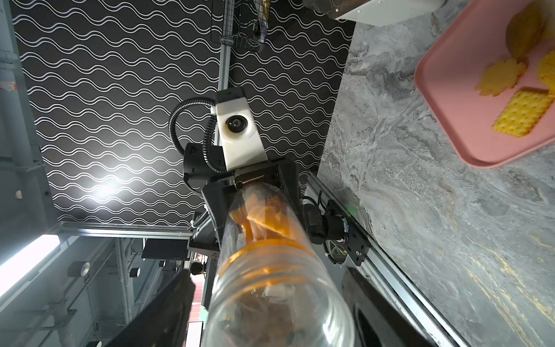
Left/right offset of the pink tray seen at (469, 47) with respect to the end effector? Round it. Answer in a sentence. To line the gripper up with the pink tray seen at (469, 47), it needs to move 30 cm right.
With 10 cm more along my pointing direction, would I still be short of the pink tray seen at (469, 47)? (yes/no) yes
Measure how far the pink tray seen at (469, 47) sits above or below the gripper's centerline in the wrist view. Round it. Answer in a sentence. In the gripper's frame, the pink tray seen at (469, 47)'s up/down displacement from the approach line is 11 cm up.
